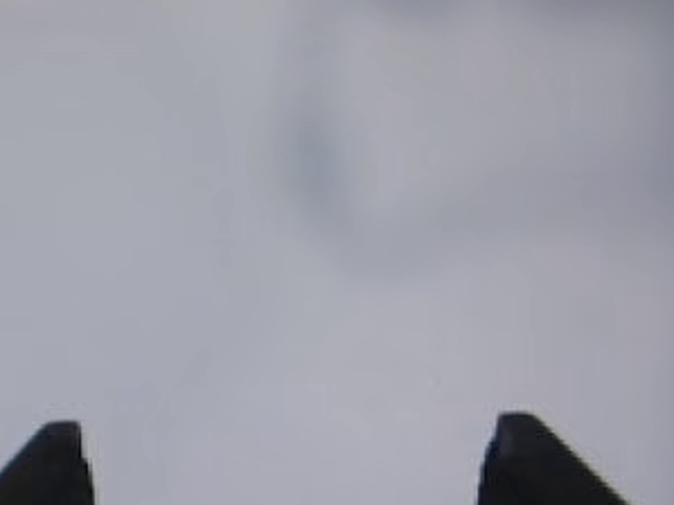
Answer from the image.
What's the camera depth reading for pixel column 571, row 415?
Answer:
30.5 centimetres
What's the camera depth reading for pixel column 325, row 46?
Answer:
29.6 centimetres
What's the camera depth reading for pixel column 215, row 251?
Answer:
31.1 centimetres
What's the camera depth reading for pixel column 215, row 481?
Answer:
32.4 centimetres
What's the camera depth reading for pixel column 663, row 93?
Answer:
28.6 centimetres
